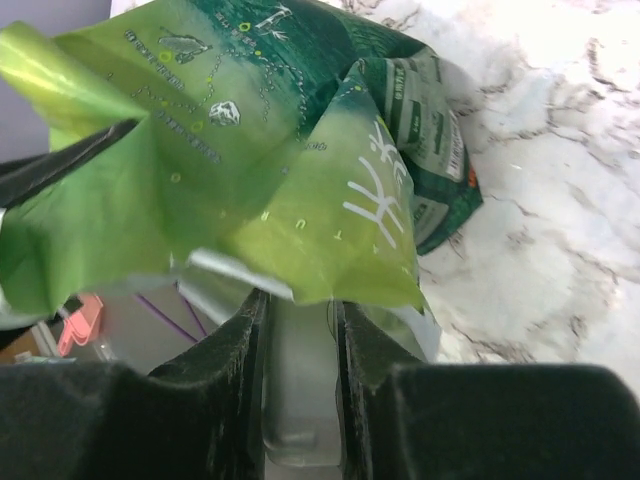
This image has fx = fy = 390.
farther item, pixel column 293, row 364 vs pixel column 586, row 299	Pixel column 586, row 299
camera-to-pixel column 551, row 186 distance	23 cm
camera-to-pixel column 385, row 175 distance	15 cm
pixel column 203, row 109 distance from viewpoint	18 cm
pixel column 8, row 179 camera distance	12 cm
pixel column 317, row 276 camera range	12 cm
